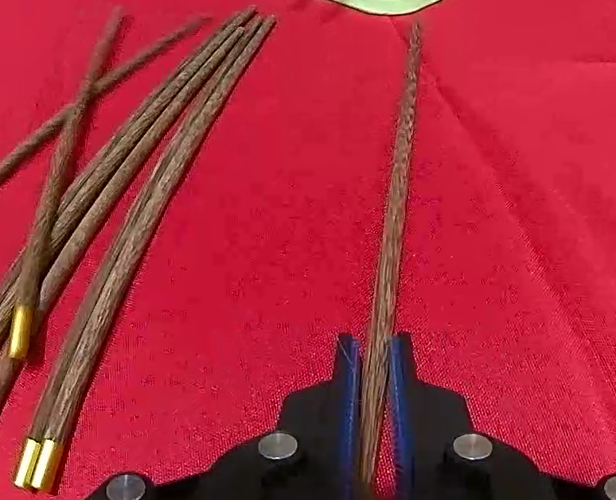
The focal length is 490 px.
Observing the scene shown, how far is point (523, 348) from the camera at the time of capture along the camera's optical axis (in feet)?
0.426

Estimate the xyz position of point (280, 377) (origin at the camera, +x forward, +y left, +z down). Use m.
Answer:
(0.134, 0.008, 0.035)

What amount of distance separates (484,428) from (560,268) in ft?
0.198

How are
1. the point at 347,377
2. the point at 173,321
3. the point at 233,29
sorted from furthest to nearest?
the point at 233,29
the point at 173,321
the point at 347,377

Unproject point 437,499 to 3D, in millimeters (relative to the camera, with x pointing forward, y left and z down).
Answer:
(69, -20, 40)

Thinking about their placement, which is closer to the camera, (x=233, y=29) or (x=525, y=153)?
(x=525, y=153)

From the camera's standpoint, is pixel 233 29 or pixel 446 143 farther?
pixel 233 29

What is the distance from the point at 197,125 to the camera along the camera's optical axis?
198mm

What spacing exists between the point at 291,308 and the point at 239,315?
1.6cm

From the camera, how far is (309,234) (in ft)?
0.536

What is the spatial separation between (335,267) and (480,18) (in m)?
0.189

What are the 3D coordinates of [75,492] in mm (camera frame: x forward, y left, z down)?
(116, 68, 68)

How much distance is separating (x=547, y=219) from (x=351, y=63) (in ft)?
0.400

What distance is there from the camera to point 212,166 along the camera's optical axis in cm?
18.8

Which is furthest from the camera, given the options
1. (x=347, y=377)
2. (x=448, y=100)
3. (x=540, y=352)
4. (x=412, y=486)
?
(x=448, y=100)

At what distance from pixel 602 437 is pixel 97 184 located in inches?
7.76

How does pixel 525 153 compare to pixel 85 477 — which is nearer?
pixel 85 477

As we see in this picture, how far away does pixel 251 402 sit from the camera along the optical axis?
0.130 m

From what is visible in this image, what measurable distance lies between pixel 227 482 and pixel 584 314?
0.117 m

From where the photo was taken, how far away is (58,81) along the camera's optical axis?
9.79 inches

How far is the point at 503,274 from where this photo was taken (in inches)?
5.73

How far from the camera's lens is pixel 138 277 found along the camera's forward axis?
0.159m

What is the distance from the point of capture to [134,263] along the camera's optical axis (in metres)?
0.159
